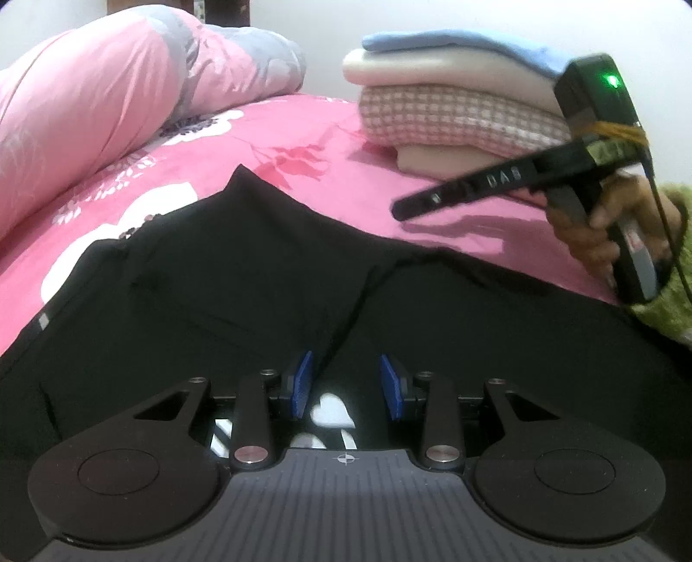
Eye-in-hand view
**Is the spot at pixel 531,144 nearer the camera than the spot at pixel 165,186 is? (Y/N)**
Y.

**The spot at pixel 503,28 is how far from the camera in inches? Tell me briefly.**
Roughly 32.4 in from the viewpoint.

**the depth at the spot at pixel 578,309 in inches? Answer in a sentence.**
It's about 7.2 in away.

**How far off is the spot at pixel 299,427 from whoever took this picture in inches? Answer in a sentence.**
It's roughly 5.3 in from the lens.

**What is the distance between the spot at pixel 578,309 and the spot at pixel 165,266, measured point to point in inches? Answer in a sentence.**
My estimate is 11.7 in.

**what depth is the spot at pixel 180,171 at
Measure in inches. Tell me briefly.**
Approximately 13.8 in.

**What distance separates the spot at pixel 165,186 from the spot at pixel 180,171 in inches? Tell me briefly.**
Close to 1.6 in.

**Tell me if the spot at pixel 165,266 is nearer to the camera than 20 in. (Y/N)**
Y.

